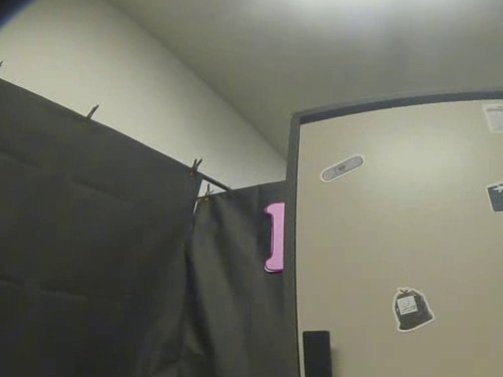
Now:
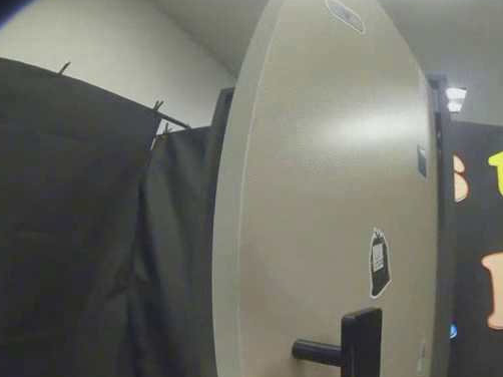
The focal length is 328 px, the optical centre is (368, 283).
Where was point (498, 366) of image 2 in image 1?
out of view
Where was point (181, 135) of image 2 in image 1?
[225, 197]
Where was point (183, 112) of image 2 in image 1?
[223, 174]
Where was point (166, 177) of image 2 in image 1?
[214, 237]
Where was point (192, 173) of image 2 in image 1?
[242, 238]
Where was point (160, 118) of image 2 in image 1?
[200, 179]
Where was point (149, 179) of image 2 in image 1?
[196, 239]
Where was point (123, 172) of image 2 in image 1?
[170, 231]
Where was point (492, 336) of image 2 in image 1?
out of view
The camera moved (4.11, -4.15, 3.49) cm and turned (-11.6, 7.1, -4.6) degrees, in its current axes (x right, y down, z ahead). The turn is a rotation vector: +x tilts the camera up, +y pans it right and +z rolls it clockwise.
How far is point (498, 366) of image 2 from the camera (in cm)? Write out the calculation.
In image 1: out of view, so can't triangulate
Depth ≈ 114.1 cm
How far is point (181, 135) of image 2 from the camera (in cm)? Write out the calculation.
In image 1: (225, 197)
Lens distortion: too large to triangulate
Depth ≈ 121.9 cm
